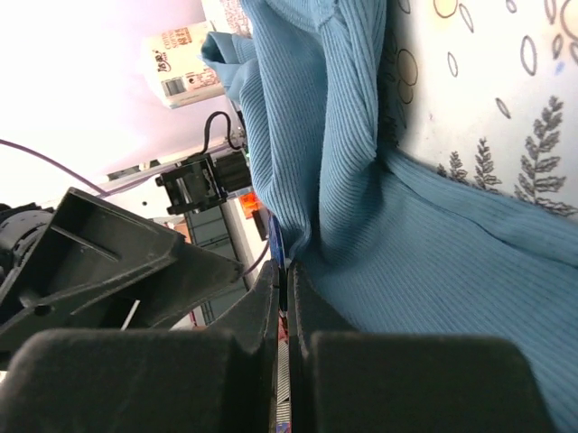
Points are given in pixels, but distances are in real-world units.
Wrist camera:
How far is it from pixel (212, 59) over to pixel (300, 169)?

Roughly 255 mm.

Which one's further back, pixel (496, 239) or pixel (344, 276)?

Pixel (344, 276).

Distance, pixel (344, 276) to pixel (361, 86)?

Roughly 73 mm.

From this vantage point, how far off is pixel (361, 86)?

Roughly 106 mm.

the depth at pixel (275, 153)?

Roughly 135 mm.

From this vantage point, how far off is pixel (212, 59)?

Roughly 339 mm.

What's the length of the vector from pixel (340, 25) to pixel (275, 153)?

Roughly 50 mm.

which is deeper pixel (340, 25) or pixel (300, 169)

Pixel (300, 169).

